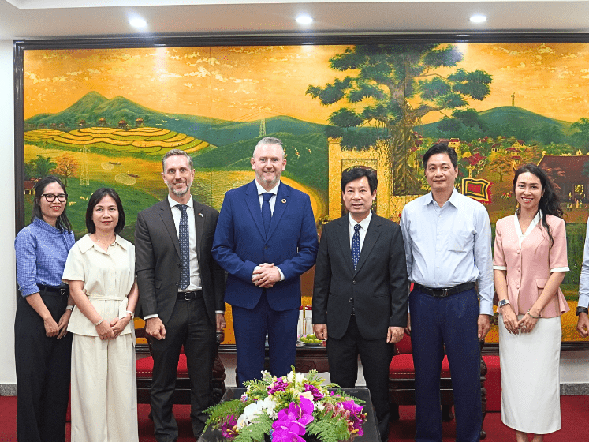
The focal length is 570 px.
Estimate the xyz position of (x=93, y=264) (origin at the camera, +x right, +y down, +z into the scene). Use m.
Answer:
(-1.22, 0.26, 3.54)

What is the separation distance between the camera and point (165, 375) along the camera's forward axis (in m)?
3.78

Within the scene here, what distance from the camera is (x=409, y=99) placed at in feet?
16.9

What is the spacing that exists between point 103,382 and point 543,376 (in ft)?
8.68

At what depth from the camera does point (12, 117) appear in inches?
220

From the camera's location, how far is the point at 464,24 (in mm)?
4988

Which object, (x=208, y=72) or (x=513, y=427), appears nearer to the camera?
(x=513, y=427)

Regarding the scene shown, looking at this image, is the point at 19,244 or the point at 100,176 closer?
the point at 19,244

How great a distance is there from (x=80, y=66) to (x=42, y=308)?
2709mm

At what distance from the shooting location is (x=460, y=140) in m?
5.13

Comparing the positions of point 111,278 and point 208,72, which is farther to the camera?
point 208,72

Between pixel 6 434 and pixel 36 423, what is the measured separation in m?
0.97

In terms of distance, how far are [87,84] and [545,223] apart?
13.8 ft

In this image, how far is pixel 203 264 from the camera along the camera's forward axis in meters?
3.79

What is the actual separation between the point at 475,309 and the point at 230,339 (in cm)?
254

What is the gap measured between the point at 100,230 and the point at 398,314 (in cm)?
193

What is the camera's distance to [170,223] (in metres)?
3.79

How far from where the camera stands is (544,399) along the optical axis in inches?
129

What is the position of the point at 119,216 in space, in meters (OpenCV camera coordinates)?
(-1.10, -0.03, 3.67)

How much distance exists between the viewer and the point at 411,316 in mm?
3608

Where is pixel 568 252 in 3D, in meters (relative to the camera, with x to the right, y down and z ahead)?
(2.51, 0.28, 5.05)
